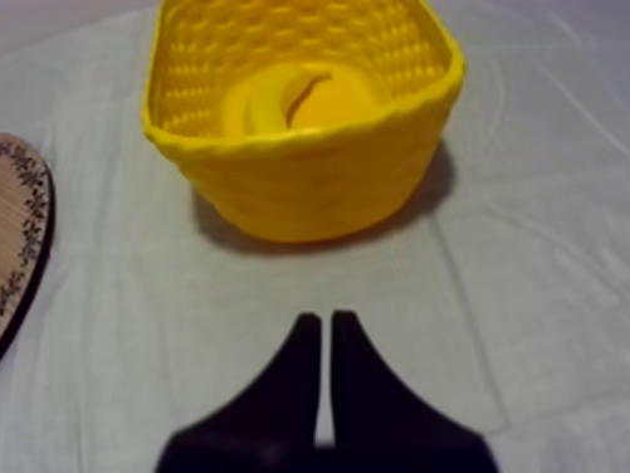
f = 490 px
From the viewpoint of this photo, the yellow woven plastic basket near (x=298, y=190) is 255 mm away.
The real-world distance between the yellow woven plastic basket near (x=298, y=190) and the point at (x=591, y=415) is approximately 206 mm.
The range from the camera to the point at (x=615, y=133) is 355 mm.
